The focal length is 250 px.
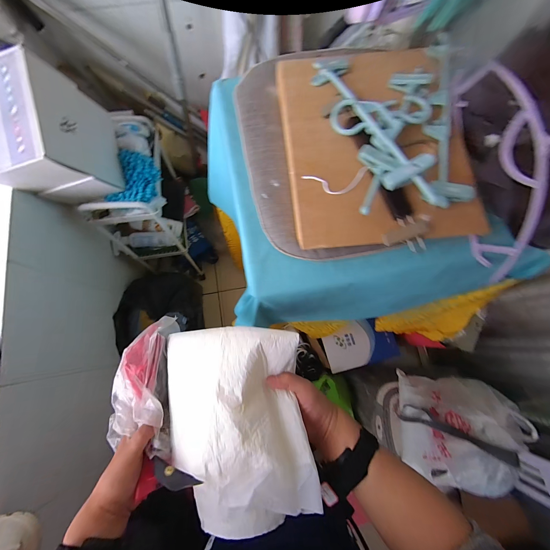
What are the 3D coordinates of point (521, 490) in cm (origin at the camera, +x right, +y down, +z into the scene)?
(91.7, 80.0, 94.9)

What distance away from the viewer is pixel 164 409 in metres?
0.354

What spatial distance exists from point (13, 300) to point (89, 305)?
17.7 cm

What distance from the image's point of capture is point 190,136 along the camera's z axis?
0.890 metres

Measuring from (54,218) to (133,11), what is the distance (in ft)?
1.848

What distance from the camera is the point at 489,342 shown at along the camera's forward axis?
87.8cm

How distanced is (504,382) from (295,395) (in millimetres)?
953

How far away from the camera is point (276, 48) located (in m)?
0.709

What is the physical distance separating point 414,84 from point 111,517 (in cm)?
76.8

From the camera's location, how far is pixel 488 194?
42.6cm

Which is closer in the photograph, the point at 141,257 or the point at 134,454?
the point at 134,454

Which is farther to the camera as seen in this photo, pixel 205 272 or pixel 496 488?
pixel 205 272

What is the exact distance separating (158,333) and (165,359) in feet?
0.130

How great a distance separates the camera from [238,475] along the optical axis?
0.944 feet

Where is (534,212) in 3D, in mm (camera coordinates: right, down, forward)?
(388, -93, 381)

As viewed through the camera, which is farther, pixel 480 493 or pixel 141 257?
pixel 141 257

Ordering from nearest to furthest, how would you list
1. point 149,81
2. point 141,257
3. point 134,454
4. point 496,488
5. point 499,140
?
1. point 134,454
2. point 499,140
3. point 496,488
4. point 149,81
5. point 141,257

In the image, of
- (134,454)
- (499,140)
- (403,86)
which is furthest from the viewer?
(403,86)

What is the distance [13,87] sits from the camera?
48.9 cm

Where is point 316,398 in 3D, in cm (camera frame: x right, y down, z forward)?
(5.7, 17.0, 35.0)

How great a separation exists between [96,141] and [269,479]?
77.0 centimetres

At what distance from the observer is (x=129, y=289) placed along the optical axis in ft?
3.080

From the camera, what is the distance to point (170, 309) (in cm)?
90.8
